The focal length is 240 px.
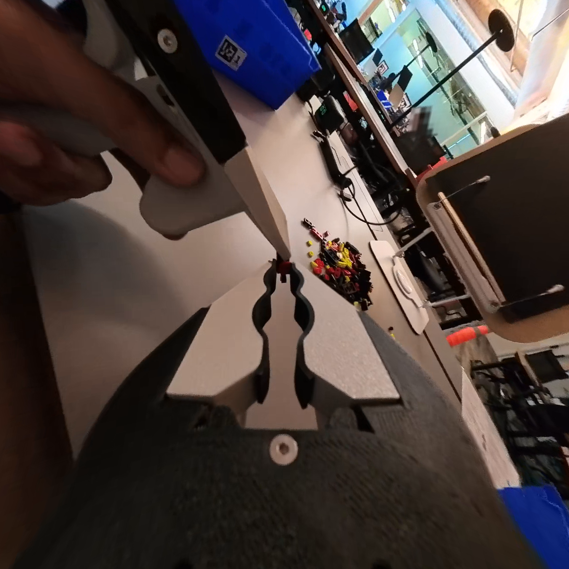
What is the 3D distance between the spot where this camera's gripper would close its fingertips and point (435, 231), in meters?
0.410

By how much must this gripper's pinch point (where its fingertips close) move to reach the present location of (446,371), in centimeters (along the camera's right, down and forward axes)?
(36.0, 20.9, 37.9)

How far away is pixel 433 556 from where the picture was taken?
3.8 centimetres

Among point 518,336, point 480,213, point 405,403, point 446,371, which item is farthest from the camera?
point 446,371

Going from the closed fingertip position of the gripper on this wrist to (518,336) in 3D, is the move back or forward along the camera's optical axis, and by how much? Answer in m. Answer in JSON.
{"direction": "forward", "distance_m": 0.234}

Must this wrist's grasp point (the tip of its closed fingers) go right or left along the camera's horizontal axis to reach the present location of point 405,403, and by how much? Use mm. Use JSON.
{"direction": "right", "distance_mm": 32}

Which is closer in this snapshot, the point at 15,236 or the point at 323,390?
the point at 323,390

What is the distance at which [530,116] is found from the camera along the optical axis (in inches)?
178.46

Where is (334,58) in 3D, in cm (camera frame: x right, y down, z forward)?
(37.8, -169.9, 179.5)

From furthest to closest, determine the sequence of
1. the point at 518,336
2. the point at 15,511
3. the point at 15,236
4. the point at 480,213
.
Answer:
the point at 480,213 → the point at 518,336 → the point at 15,236 → the point at 15,511

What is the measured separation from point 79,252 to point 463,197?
1.769ft

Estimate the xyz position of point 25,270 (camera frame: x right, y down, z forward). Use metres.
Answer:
(-0.134, -0.007, 0.123)

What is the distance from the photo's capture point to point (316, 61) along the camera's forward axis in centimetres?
41.6

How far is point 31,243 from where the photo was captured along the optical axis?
12.7 cm

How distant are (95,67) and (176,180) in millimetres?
40

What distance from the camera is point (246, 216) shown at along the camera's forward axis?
10.46 inches

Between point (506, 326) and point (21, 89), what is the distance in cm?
56.5

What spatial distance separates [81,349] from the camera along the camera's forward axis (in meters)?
0.123

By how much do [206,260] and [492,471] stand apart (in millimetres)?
663

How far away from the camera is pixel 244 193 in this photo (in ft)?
0.360

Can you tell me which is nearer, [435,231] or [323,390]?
[323,390]

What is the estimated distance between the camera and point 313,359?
0.244ft

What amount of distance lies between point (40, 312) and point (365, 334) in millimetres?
155

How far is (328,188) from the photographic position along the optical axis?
50.0cm

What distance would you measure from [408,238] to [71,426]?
260.2 centimetres

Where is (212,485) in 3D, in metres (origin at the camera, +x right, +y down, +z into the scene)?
(-0.013, 0.038, 0.045)

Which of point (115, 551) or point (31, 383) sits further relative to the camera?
point (31, 383)
